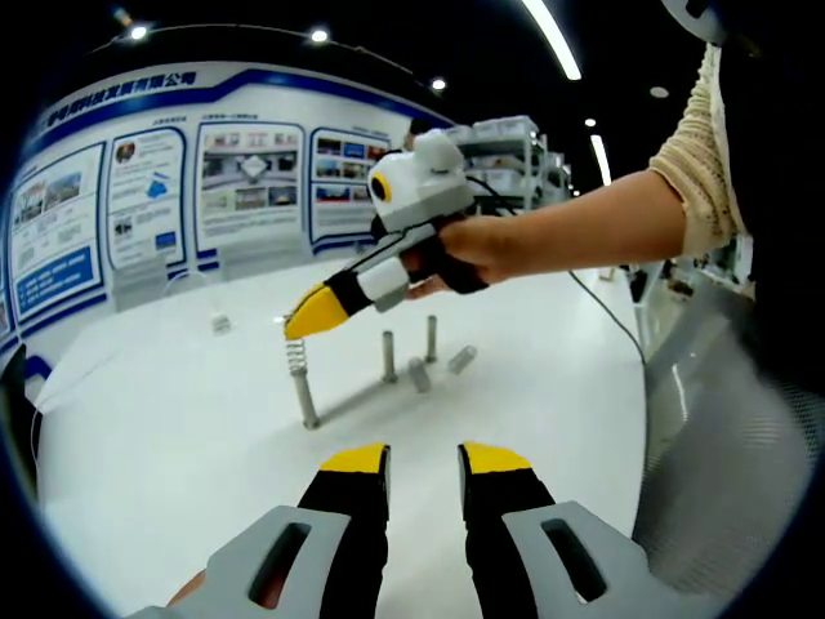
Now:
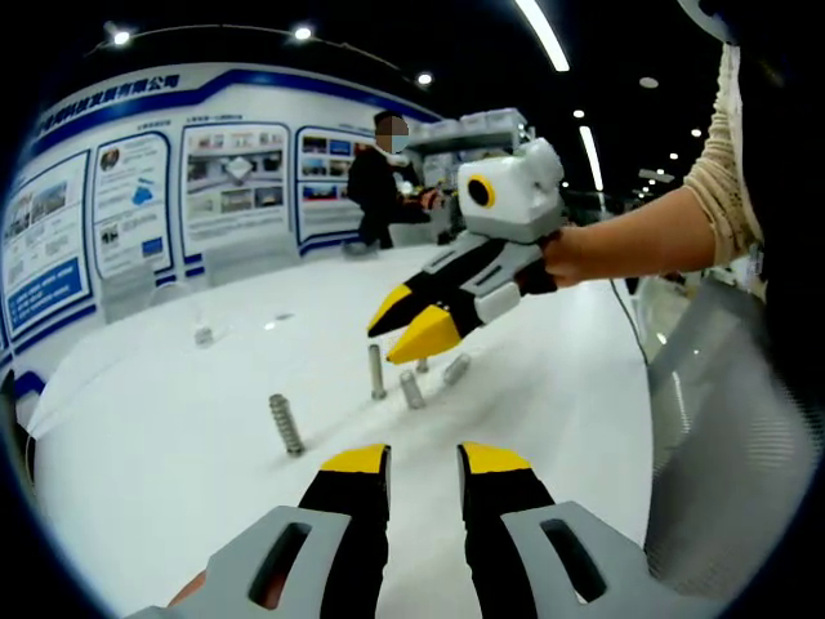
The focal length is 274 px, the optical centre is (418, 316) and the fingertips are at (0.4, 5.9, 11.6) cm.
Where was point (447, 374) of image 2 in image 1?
[453, 364]
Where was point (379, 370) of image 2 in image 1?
[391, 355]
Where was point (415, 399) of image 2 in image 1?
[423, 384]
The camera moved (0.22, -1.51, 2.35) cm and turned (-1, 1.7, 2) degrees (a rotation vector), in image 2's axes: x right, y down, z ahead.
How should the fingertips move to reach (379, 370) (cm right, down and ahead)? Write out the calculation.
Match in image 1: (391, 355)
Lens distortion: small
With the camera's turn undone = (391, 355) rotated by (1, -1.7, -2) degrees = (384, 351)
Shift in y = 351 - 370 = -19 px
Pixels from centre = 351 - 316 = 35 px
Depth = (focal length * move down - pixels from centre * move ahead) / shift = (274 * (-1.51) - 35 * 2.35) / (-19) = (-413.74 - 82.25) / (-19) = -495.99 / (-19) = 26.1 cm
Right of the camera: about -3.8 cm
Down from the camera: about 5.3 cm
Offset = (right, down, depth) - fingertips = (-3.8, 5.3, 26.1) - (0.4, 5.9, 11.6) = (-4.2, -0.6, 14.5) cm
Would closing now pinch that exact spot? no
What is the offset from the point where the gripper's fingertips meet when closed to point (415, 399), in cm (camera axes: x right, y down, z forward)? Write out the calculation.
Match in image 1: (423, 384)
Lens distortion: too large to triangulate
Depth by eye: about 25.7 cm
Right of the camera: about -0.3 cm
Down from the camera: about 8.1 cm
Offset = (right, down, depth) - fingertips = (-0.3, 8.1, 25.7) - (0.4, 5.9, 11.6) = (-0.7, 2.2, 14.1) cm
Would closing now pinch that exact spot? no
